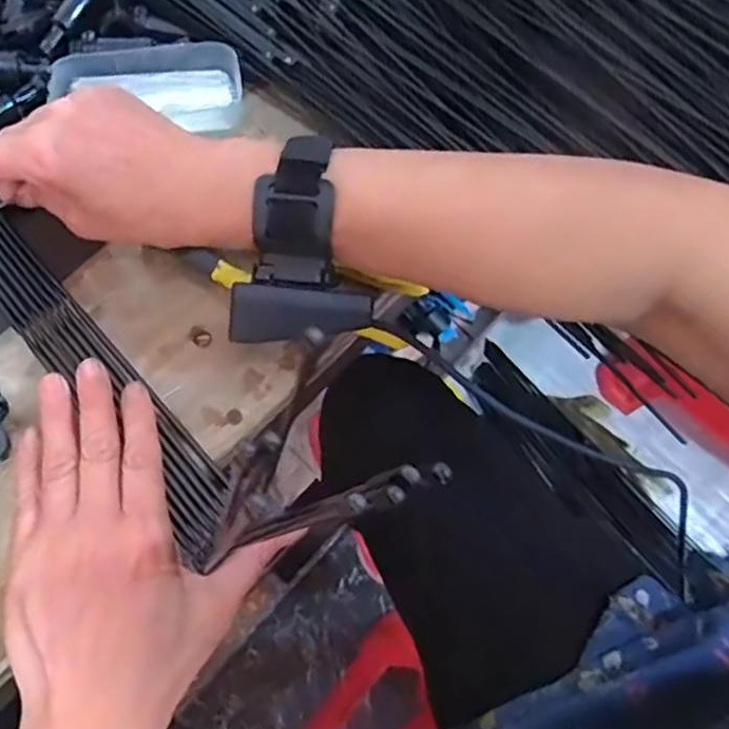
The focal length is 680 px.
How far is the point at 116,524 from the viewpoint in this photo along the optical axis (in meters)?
0.289

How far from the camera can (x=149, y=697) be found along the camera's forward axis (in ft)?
0.906

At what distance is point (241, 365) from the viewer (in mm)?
364

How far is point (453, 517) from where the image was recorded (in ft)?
1.536

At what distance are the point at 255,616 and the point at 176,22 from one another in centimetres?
86.9

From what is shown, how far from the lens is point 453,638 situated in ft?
1.570

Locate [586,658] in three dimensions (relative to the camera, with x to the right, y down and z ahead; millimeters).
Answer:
(129, 178, 446)

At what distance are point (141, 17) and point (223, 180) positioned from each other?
8.45 inches

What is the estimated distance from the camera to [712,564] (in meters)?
0.496

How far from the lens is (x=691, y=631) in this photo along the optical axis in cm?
43.8

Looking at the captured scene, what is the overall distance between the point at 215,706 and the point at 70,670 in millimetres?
791

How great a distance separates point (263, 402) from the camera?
0.358 metres

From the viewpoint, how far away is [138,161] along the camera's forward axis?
29.9 cm

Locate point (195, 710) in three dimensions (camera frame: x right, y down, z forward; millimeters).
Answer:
(-247, 485, 957)

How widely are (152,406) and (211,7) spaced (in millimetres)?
273

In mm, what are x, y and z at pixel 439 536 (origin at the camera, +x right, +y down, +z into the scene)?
(44, 114, 472)

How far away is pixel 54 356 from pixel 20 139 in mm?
108
